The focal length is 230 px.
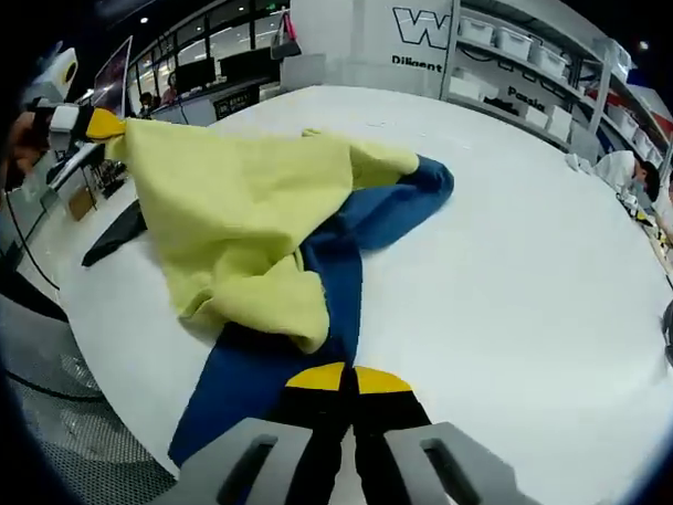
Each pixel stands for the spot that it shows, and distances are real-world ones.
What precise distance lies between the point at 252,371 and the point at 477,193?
0.309 meters

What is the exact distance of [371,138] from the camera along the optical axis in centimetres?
36.4

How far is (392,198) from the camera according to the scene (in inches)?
8.42

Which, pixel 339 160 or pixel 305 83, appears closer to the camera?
pixel 339 160

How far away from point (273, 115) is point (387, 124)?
0.944 ft

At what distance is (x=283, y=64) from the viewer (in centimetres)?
169.4

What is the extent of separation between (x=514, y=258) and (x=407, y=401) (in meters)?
0.197

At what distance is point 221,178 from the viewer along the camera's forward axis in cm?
15.7

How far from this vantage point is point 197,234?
0.484ft

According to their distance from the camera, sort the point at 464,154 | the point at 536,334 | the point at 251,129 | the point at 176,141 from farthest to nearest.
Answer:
1. the point at 251,129
2. the point at 464,154
3. the point at 176,141
4. the point at 536,334

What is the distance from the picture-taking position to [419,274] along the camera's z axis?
0.572 ft

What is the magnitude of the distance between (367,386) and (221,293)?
3.30 inches

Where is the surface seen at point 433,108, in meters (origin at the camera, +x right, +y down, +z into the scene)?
(0.313, -0.474, 0.609)

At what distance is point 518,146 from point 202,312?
0.773 meters

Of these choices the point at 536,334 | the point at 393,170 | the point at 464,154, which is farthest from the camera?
the point at 464,154

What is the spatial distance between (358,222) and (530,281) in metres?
0.177

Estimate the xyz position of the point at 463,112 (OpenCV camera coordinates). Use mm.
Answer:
(461, -522, 650)

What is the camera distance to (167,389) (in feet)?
0.355

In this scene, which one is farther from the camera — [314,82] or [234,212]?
[314,82]

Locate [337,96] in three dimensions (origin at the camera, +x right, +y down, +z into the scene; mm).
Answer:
(0, -529, 663)

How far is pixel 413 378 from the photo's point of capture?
12.1cm

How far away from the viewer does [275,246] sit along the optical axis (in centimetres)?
15.0

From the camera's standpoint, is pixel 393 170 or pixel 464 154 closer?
pixel 393 170
